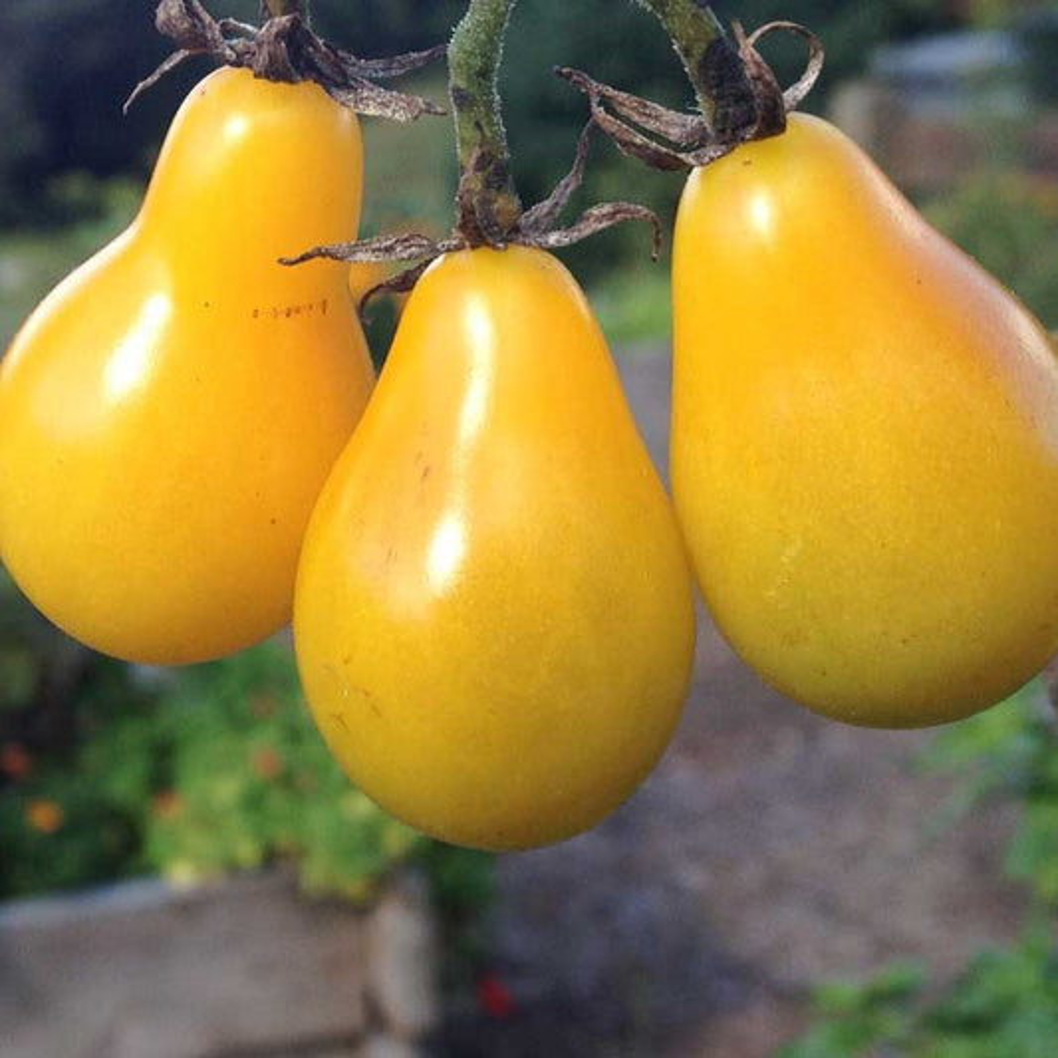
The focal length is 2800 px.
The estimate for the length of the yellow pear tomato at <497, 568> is 47 millimeters.
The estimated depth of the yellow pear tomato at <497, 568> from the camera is 216 millimeters.
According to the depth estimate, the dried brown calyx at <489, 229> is 223 millimeters from the camera.
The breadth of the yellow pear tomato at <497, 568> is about 30 millimeters.
